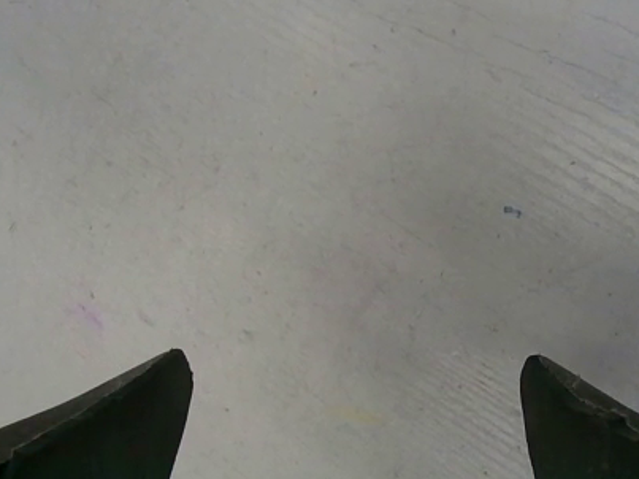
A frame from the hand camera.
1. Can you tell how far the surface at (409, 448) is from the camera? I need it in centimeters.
Around 24.7 centimeters.
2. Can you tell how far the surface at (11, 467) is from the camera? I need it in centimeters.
Around 8.2 centimeters.
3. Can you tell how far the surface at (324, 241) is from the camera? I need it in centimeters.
Around 26.6 centimeters.
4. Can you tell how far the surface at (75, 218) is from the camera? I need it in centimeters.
Around 33.4 centimeters.
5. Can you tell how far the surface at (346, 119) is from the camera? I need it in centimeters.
Around 26.1 centimeters.
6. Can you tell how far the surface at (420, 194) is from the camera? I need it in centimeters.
Around 24.6 centimeters.
